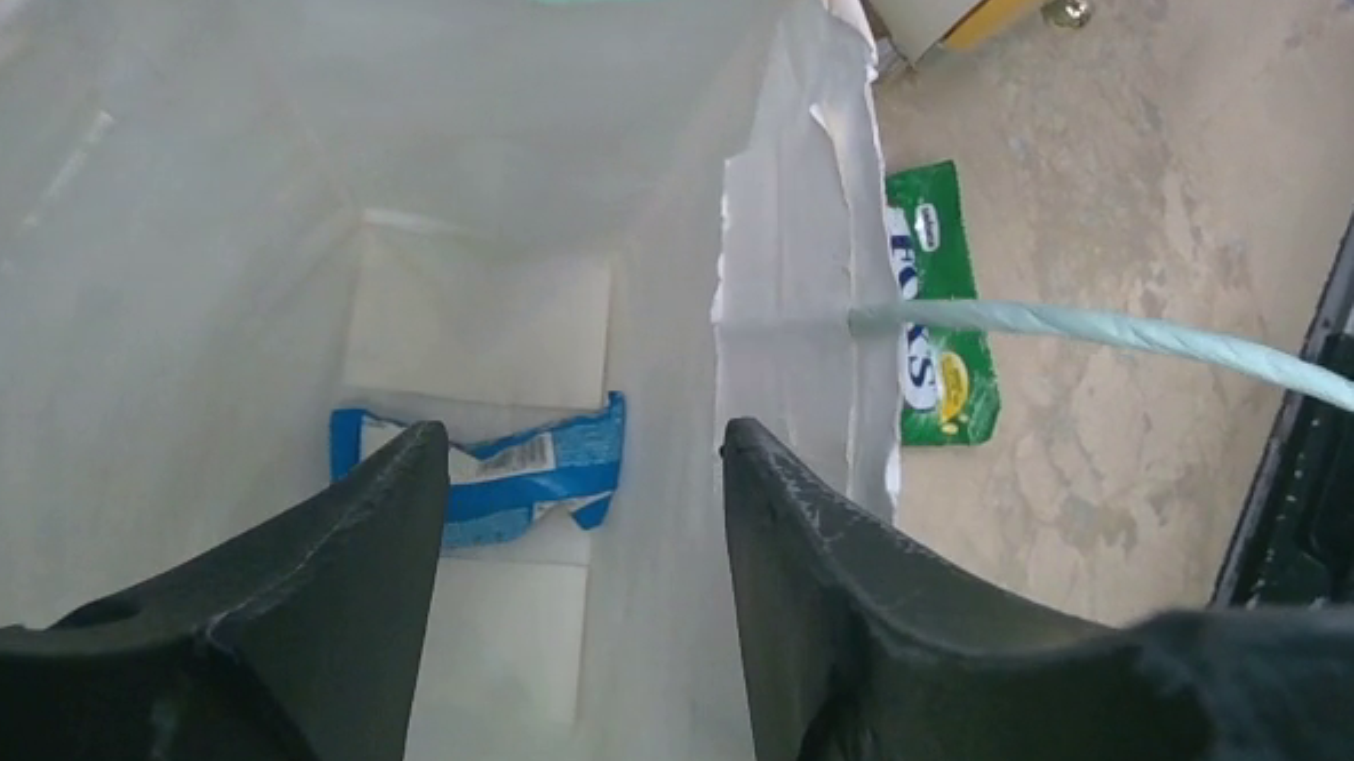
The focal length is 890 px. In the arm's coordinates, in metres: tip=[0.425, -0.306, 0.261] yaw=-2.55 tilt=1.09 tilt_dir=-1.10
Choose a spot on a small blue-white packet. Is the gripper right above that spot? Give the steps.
Small blue-white packet: at (518, 476)
Spot straight below the gripper: (487, 480)
Error right in the picture ≈ 0.012 m
Error up in the picture ≈ 0.002 m
Picture right, in the arm's axes = (cos(yaw), sin(yaw)) = (cos(-2.55), sin(-2.55)) = (-0.830, -0.558)
Picture up, in the arm's axes = (-sin(yaw), cos(yaw)) = (0.558, -0.830)
Move = error right * picture right + error up * picture up = 0.012 * (-0.830, -0.558) + 0.002 * (0.558, -0.830) = (-0.009, -0.008) m
New position = tip + move = (0.425, -0.306) + (-0.009, -0.008) = (0.416, -0.314) m
Distance to move = sqrt((-0.009)^2 + (-0.008)^2) = 0.012 m
Lined up (within 0.02 m)? 0.012 < 0.02, so yes
